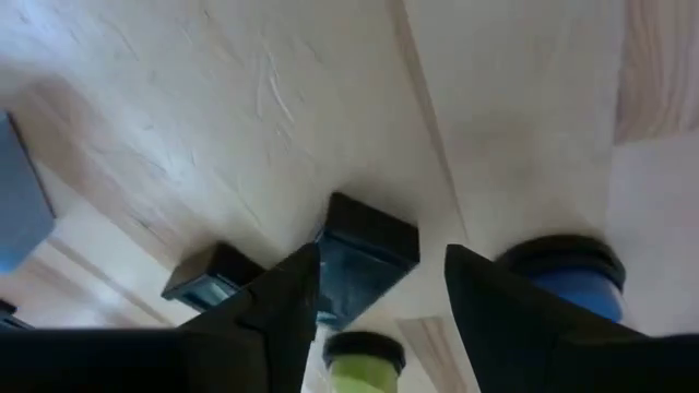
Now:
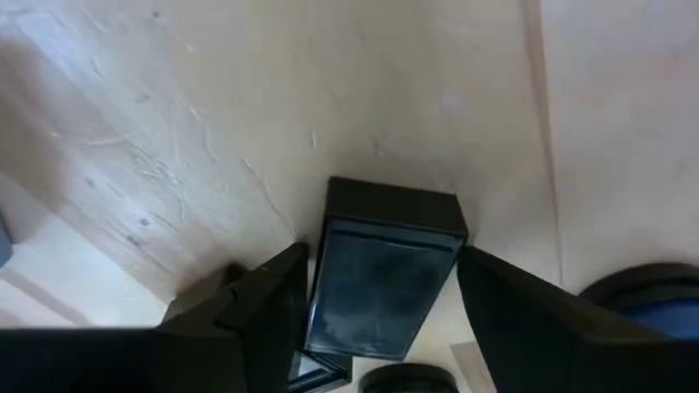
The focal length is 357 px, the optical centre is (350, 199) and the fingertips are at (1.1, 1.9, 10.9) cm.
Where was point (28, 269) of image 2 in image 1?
[66, 237]
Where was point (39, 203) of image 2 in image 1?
[72, 189]
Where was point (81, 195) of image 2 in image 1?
[103, 189]
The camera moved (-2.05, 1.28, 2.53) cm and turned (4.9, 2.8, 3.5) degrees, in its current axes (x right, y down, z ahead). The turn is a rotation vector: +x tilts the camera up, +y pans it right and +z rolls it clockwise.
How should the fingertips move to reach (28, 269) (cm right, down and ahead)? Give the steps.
Same point in image 1: (66, 237)
Lens distortion: small
With the camera's turn undone = (66, 237) rotated by (-4.9, -2.8, -3.5) degrees = (36, 289)
Disparity in y = 289 - 269 = 20 px
Pixels from centre = 289 - 199 = 90 px
Depth = (focal length · move down - pixels from centre · move ahead) / disparity = (357 · 1.28 - 90 · 2.53) / 20 = (456.96 - 227.7) / 20 = 229.26 / 20 = 11.5 cm
Right of the camera = (x - centre x) · depth / focal length = (28 - 350) · 11.5 / 357 = -10.4 cm
Down from the camera = (y - centre y) · depth / focal length = (269 - 199) · 11.5 / 357 = 2.3 cm
From the fingertips = (right, down, depth) - fingertips = (-10.4, 2.3, 11.5) - (1.1, 1.9, 10.9) = (-11.5, 0.4, 0.6) cm
Is that point where the fingertips would close? no
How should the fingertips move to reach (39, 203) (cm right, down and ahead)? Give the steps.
Same point in image 1: (72, 189)
Lens distortion: small
With the camera's turn undone = (72, 189) rotated by (-4.9, -2.8, -3.5) degrees = (43, 238)
Disparity in y = 238 - 203 = 35 px
Pixels from centre = 238 - 199 = 39 px
Depth = (focal length · move down - pixels from centre · move ahead) / disparity = (357 · 1.28 - 39 · 2.53) / 35 = (456.96 - 98.67) / 35 = 358.29 / 35 = 10.2 cm
Right of the camera = (x - centre x) · depth / focal length = (39 - 350) · 10.2 / 357 = -8.9 cm
Down from the camera = (y - centre y) · depth / focal length = (203 - 199) · 10.2 / 357 = 0.1 cm
From the fingertips = (right, down, depth) - fingertips = (-8.9, 0.1, 10.2) - (1.1, 1.9, 10.9) = (-10.0, -1.8, -0.7) cm
Is that point where the fingertips would close? no
